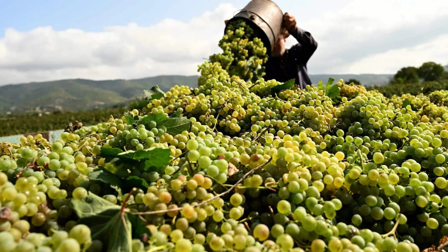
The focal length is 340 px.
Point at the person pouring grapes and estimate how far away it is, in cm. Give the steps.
Location: (291, 56)
Edge pixels: (286, 80), (294, 17)
Size in the image = sqrt((294 - 286)^2 + (80 - 17)^2) = 64 px
Physical size: about 52.0 cm
Depth = focal length * physical size / size in the image = 340 * 52.0 / 64 = 276.2 cm
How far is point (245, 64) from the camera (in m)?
2.197
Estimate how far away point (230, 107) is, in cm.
136.9
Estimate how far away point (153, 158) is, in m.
0.973
